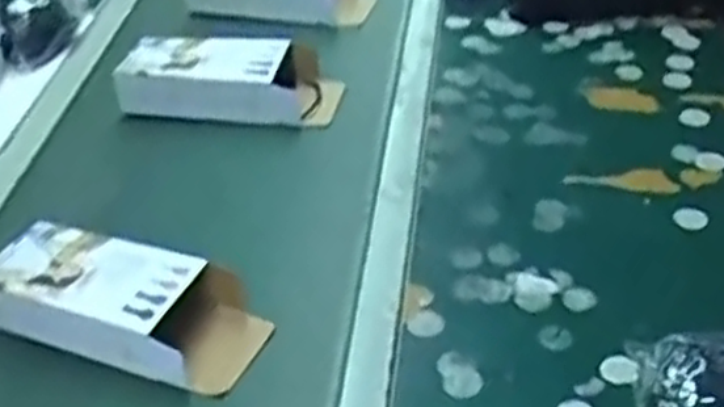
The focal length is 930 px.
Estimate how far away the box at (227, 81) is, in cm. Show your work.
Edge pixels: (112, 76), (345, 86)
True size ≈ 28.0 cm
Apparent size = √((345 - 112)² + (86 - 76)²) = 233 px
Depth = focal length × true size / apparent size = 930 × 28.0 / 233 = 111.8 cm
